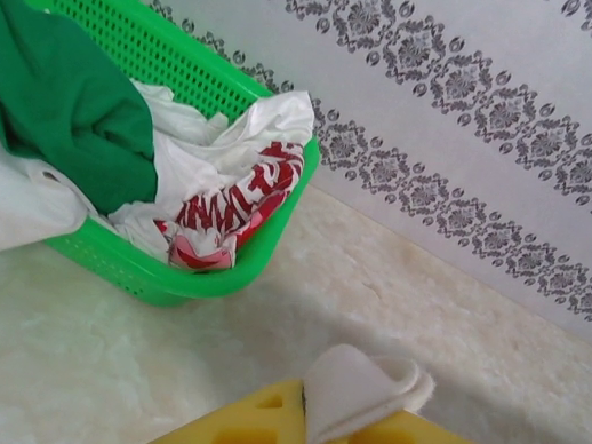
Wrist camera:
Which is farther away in this picture, the surface at (458, 126) or the surface at (69, 399)?
A) the surface at (69, 399)
B) the surface at (458, 126)

B

Between the surface at (69, 399) and the surface at (279, 135), how far is it?
A) 28.3 centimetres
B) 52.1 centimetres
C) 15.4 centimetres

A

Estimate the real-world distance between the surface at (343, 425) and the surface at (458, 126).
A) 24.4 centimetres
B) 91.2 centimetres
C) 176.3 centimetres
D) 47.2 centimetres

D

Compute the norm of the vector from the surface at (292, 405) to the surface at (575, 375).
A) 67.3 centimetres
B) 146.1 centimetres

A

Which is closer to the camera if you compare the surface at (343, 425) and the surface at (279, 135)?
A) the surface at (279, 135)
B) the surface at (343, 425)

B

What's the distance from my viewpoint to the surface at (575, 375)?
A) 59.8 centimetres
B) 39.3 centimetres

A

how far away is the surface at (292, 405) from the camera in this shot
A) 7.9 centimetres
B) 5.0 centimetres

A

